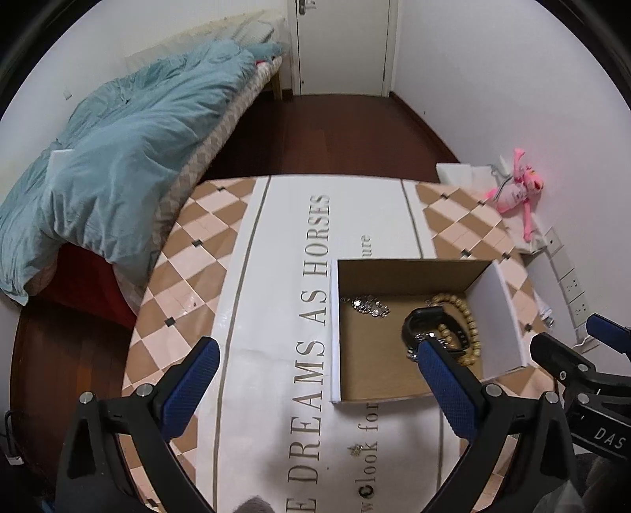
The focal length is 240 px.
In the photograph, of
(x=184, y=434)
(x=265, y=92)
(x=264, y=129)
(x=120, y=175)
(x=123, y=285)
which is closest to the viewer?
(x=184, y=434)

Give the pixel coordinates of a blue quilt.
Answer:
[118, 158]

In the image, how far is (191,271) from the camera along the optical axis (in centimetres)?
29.0

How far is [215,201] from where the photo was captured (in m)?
0.363

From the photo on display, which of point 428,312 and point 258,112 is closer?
point 428,312

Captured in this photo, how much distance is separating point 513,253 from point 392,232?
0.718 ft

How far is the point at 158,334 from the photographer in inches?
9.51

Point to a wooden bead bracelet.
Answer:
[469, 324]

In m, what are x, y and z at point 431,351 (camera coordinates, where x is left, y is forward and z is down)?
(-0.051, 0.096, 0.037)

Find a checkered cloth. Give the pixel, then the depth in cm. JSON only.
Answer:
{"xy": [189, 253], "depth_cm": 30.7}

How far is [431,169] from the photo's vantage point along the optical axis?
1181mm

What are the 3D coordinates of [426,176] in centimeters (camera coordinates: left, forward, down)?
(-59.4, 114.8, -50.0)

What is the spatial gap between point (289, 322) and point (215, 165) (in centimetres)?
126.9

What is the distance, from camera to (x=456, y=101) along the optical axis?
94.2 centimetres

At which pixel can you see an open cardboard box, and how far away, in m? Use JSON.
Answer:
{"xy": [495, 312], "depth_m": 0.203}

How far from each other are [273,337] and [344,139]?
4.611 ft

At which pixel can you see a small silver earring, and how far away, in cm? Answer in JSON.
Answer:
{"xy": [357, 450], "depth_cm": 18.0}

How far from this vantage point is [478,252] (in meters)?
0.303

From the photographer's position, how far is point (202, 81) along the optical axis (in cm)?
52.0

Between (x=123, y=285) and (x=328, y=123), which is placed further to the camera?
(x=328, y=123)

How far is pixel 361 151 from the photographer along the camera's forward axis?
1.253 m

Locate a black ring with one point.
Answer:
[367,490]

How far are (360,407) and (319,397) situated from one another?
0.041m
